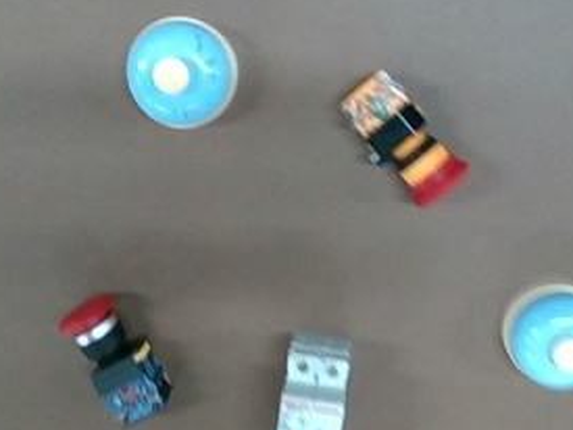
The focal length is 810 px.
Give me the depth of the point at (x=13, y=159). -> 50.4 centimeters
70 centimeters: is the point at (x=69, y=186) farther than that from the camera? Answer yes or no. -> no
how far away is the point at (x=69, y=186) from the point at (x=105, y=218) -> 2.9 centimeters
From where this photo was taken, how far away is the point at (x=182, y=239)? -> 50.4 centimeters
